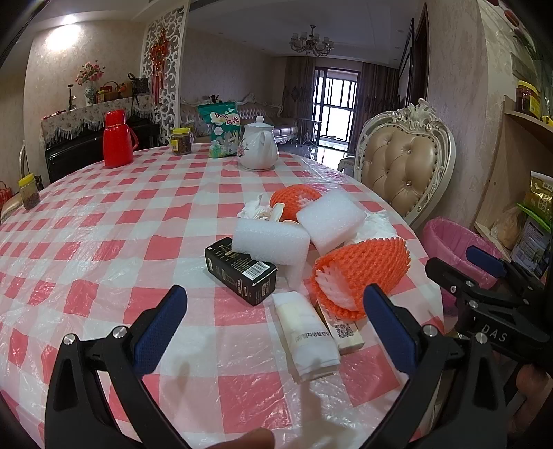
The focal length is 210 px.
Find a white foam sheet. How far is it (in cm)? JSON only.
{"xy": [333, 219], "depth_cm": 23.7}
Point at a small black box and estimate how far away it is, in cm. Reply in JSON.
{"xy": [248, 278], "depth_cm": 21.2}
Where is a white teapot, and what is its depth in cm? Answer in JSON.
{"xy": [258, 150], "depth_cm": 58.2}
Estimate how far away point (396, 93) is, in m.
3.58
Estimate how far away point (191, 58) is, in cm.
258.3
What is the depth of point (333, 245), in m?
0.24
